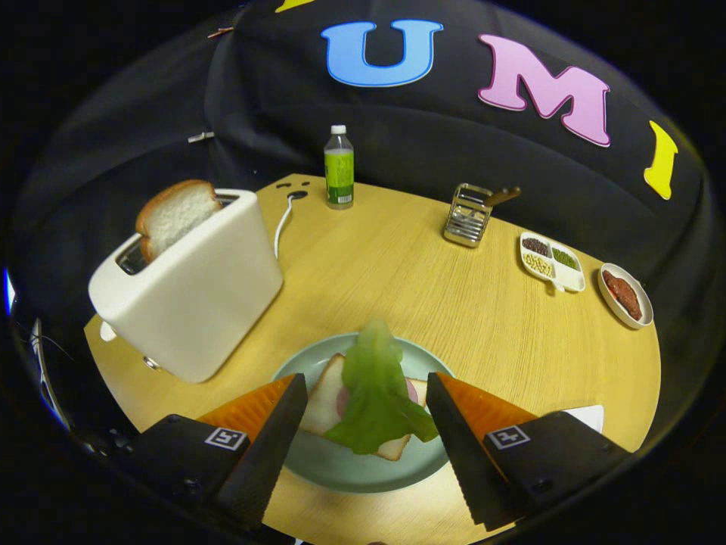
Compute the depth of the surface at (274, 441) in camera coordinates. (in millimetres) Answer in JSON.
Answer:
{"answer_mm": 76}
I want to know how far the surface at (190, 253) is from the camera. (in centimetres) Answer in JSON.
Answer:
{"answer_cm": 18.3}
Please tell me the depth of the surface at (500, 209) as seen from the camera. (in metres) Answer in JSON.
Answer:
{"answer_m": 0.573}
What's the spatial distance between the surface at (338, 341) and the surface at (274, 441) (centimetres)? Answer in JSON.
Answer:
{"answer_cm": 19.6}
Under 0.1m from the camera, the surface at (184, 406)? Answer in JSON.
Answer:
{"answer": false}
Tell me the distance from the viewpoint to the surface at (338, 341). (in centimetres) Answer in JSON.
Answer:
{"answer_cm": 27.1}
